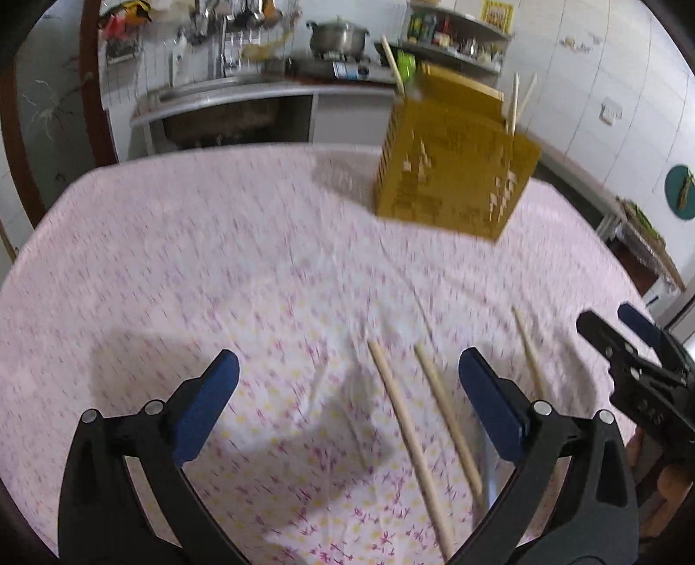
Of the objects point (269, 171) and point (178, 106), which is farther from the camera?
point (178, 106)

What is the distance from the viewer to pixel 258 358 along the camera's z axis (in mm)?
156

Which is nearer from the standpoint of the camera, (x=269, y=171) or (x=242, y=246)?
(x=242, y=246)

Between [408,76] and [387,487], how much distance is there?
33.8 cm

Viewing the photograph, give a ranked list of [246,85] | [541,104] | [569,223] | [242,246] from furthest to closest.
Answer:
1. [541,104]
2. [246,85]
3. [569,223]
4. [242,246]

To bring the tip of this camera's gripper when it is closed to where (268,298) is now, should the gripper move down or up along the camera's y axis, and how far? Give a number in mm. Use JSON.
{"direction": "up", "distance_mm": 20}

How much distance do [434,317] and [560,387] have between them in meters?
0.140

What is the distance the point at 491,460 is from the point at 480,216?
23.4 centimetres

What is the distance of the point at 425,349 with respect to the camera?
0.585 feet

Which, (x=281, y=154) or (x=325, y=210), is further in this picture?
(x=281, y=154)

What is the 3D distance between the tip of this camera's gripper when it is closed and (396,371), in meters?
0.053

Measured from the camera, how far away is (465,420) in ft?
0.473

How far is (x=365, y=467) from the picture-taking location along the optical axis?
4.79 inches

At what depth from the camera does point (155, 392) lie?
4.88 inches

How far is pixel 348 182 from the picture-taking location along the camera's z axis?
1.014 feet

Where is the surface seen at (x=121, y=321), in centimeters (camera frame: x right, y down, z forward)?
(-16.9, 3.3, 14.7)

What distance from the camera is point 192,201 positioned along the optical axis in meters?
0.248

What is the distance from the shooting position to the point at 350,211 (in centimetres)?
27.0

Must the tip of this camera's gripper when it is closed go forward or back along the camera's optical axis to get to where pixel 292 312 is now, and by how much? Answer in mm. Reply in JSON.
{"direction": "forward", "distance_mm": 52}

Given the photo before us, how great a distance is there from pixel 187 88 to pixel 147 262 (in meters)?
0.984

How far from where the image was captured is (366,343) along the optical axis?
6.89 inches

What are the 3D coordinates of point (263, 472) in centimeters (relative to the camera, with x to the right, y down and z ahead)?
(-4.5, 10.5, 11.2)

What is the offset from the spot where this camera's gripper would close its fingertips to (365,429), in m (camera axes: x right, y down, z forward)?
(0.011, 0.053, 0.007)

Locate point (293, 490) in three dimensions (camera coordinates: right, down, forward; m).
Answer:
(-0.028, 0.113, 0.108)

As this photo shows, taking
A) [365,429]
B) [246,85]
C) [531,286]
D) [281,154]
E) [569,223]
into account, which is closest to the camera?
[365,429]

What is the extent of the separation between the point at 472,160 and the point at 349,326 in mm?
188

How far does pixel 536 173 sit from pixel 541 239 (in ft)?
3.586
